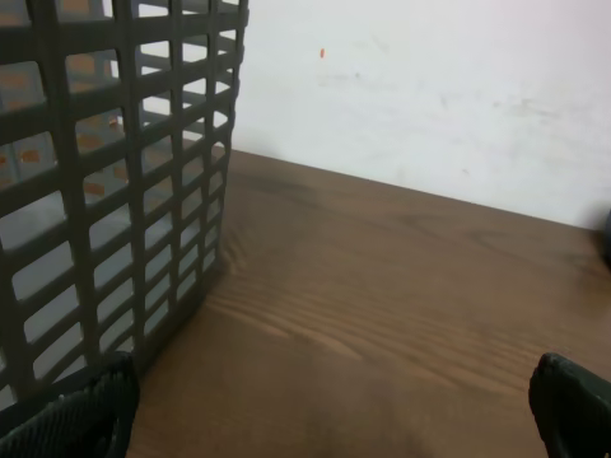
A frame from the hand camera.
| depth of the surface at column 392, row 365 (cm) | 32 |
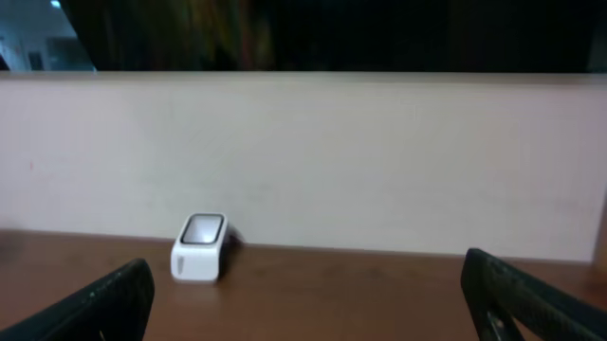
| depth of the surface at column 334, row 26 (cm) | 59 |
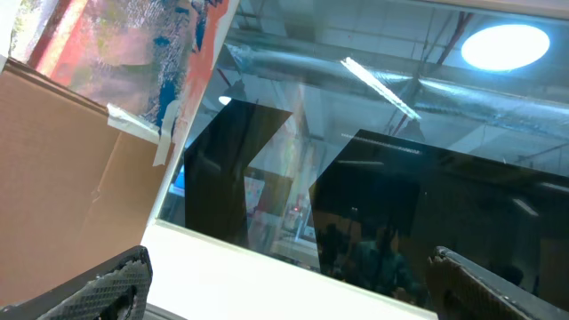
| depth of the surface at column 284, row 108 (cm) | 90 |
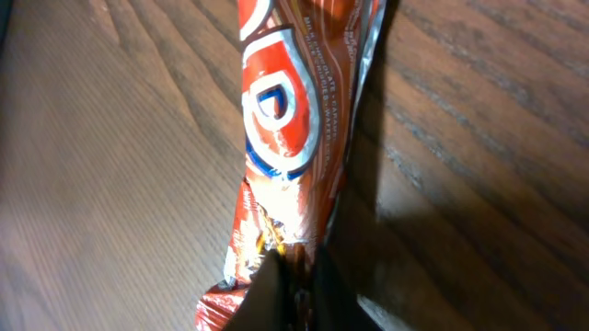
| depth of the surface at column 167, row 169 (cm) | 14 |
